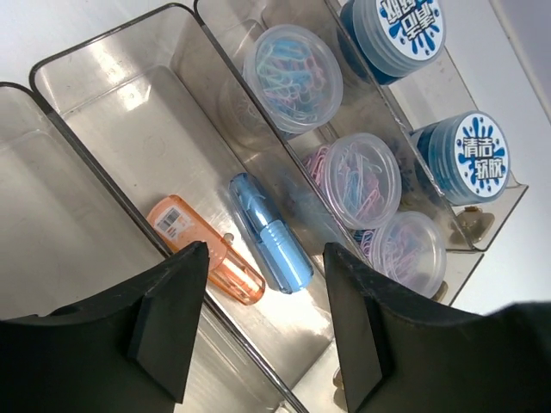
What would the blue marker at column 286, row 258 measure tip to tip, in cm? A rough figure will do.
roughly 8 centimeters
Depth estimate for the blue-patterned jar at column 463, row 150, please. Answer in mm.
roughly 220 millimeters
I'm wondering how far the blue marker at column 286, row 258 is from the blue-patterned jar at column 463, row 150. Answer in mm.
roughly 136 millimeters
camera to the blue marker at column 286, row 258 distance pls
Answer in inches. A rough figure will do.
roughly 8 inches
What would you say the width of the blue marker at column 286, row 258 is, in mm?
roughly 24 millimeters
